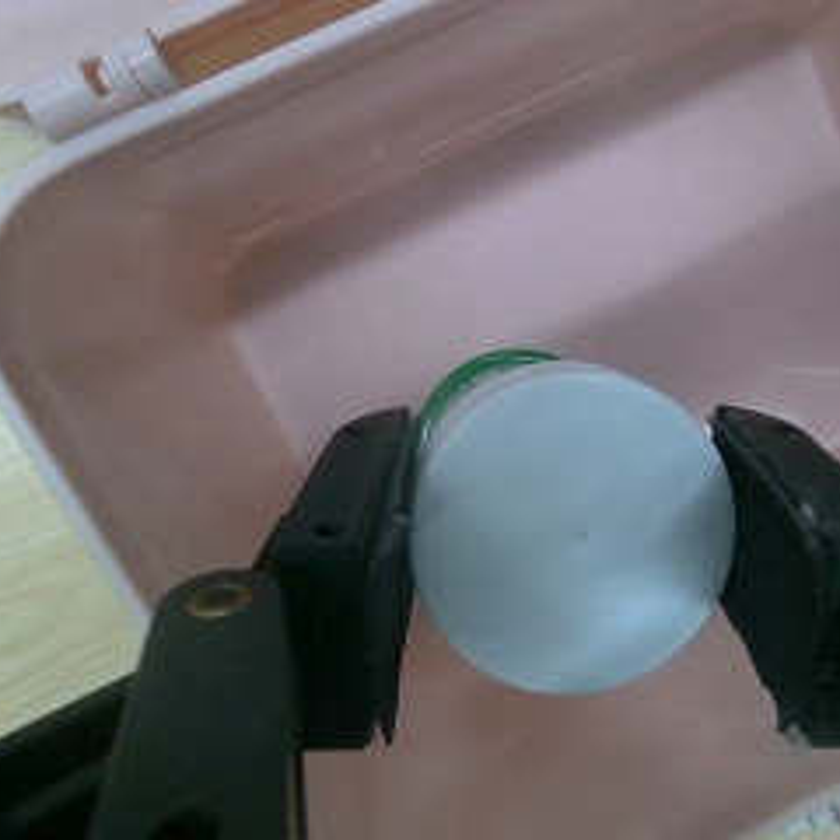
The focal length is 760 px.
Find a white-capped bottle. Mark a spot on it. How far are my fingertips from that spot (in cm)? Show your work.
Where the fingertips would meet: at (559, 463), depth ≈ 11.2 cm
White-capped bottle: at (565, 523), depth ≈ 9.2 cm
Forward = object depth - fingertip depth = 9.2 - 11.2 = -2.0 cm
Right of the fingertips ≈ -0.1 cm
Down from the fingertips ≈ 0.6 cm
Straight-line distance = sqrt(forward^2 + right^2 + down^2) = sqrt((-2.0)^2 + (-0.1)^2 + 0.6^2) = 2.1 cm
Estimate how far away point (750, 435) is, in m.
0.09
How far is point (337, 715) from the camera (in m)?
0.08
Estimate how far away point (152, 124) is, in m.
0.11
